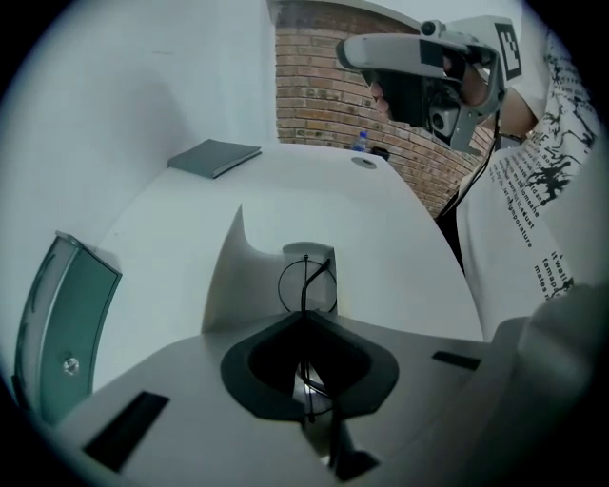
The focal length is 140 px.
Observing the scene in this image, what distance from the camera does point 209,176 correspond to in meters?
0.242

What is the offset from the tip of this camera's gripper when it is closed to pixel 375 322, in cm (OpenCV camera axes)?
(5.7, 2.2, 0.4)

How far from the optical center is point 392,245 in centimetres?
17.4

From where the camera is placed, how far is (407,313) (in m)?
0.119

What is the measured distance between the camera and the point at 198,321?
10.1 cm

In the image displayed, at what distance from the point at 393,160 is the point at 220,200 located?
45.91 inches

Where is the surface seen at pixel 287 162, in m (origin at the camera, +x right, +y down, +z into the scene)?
(-0.038, -0.181, 0.304)

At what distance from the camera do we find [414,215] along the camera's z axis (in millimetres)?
225

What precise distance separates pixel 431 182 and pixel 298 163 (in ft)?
4.387

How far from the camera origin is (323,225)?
187mm

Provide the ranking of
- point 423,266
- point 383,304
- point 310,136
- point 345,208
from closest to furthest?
point 383,304 < point 423,266 < point 345,208 < point 310,136

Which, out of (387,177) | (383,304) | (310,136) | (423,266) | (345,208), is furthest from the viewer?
(310,136)

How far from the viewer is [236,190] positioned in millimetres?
224

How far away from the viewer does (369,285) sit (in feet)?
0.452

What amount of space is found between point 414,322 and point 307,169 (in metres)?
0.310

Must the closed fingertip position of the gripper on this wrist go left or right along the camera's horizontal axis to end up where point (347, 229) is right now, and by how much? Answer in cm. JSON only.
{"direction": "right", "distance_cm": 5.0}

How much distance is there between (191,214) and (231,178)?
0.109m

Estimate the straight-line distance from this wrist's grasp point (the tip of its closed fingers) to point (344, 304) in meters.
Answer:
0.034

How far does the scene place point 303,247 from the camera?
161 millimetres

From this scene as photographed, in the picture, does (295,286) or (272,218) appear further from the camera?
(272,218)

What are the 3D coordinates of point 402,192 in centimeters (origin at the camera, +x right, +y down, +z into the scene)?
(21.5, -10.7, 27.2)

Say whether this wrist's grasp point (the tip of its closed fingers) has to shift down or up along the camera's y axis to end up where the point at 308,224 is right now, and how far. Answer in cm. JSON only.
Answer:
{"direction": "up", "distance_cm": 7.4}

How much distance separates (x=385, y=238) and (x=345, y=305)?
11.4 cm

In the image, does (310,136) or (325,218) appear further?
(310,136)

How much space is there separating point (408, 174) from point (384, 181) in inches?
39.28

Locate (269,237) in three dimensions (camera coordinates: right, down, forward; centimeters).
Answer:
(-4.2, -0.4, 16.8)

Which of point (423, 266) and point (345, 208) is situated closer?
point (423, 266)
